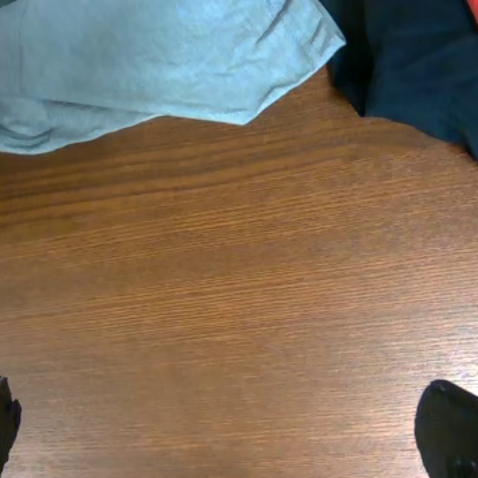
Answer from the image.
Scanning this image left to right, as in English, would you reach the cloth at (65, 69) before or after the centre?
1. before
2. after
1
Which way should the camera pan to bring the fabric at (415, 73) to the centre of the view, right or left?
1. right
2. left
1
